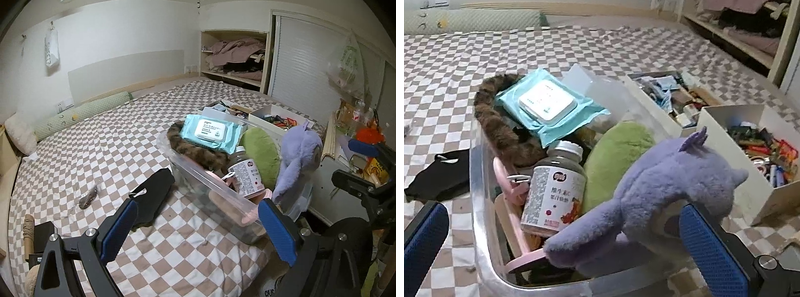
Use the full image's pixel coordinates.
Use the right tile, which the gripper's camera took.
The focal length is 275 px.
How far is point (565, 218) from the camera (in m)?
0.29
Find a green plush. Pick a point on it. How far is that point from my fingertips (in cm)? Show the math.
Where the fingertips would meet: at (567, 200), depth ≈ 12.9 cm
Green plush: at (616, 157), depth ≈ 32.5 cm
Ahead = object depth - fingertip depth = 32.5 - 12.9 = 19.6 cm
Right of the fingertips ≈ 6.1 cm
Down from the fingertips ≈ 0.3 cm
Total distance = sqrt(ahead^2 + right^2 + down^2) = sqrt(19.6^2 + 6.1^2 + 0.3^2) = 20.5 cm
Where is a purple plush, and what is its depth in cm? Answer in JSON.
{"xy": [656, 206], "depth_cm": 19.2}
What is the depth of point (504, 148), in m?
0.34
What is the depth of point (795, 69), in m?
0.85
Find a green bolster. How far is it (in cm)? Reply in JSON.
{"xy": [461, 22], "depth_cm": 122.1}
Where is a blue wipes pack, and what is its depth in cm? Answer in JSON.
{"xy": [548, 104], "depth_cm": 38.1}
